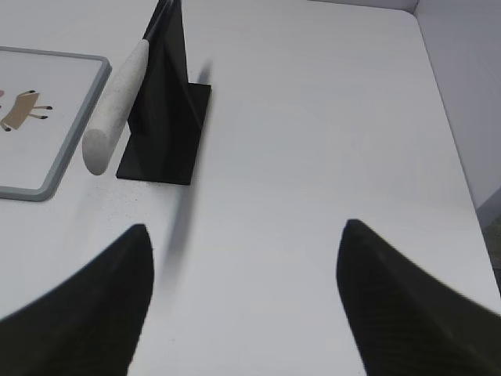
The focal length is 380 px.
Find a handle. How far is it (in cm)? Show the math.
Pixel: (110, 115)
Edges: (101, 99), (130, 111)
Apparent size = √((130 - 101)² + (111 - 99)²) = 31 px
True size ≈ 2.1 cm
Depth = focal length × true size / apparent size = 380 × 2.1 / 31 = 25.7 cm
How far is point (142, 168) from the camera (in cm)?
38.1
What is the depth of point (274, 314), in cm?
32.5
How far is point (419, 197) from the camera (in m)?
0.404
